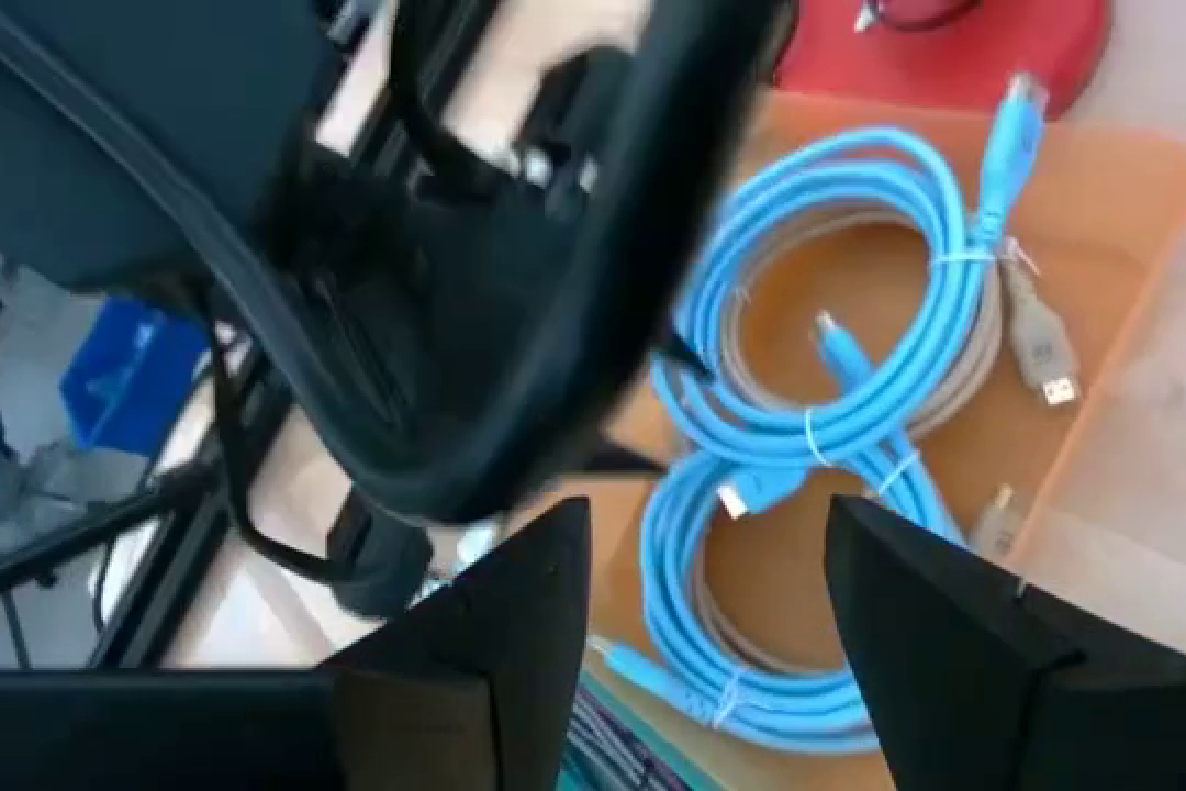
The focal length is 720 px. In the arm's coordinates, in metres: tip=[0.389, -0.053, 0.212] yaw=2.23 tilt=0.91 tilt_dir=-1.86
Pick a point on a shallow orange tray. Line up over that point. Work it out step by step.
Shallow orange tray: pixel (1127, 244)
Spot straight below the gripper: (1002, 599)
Gap right in the image ≈ 0.067 m
Gap up in the image ≈ 0.133 m
Image right, in the arm's axes = (cos(yaw), sin(yaw)) = (cos(2.23), sin(2.23)) = (-0.612, 0.790)
Image up, in the arm's axes = (-sin(yaw), cos(yaw)) = (-0.790, -0.612)
Move = gap right × image right + gap up × image up = 0.067 × (-0.612, 0.790) + 0.133 × (-0.790, -0.612) = (-0.146, -0.028) m
New position = tip + move = (0.389, -0.053) + (-0.146, -0.028) = (0.243, -0.081) m
Distance to move = √((-0.146)² + (-0.028)²) = 0.149 m
Lined up to begin with (within 0.02 m)? 0.149 ≥ 0.02, so no
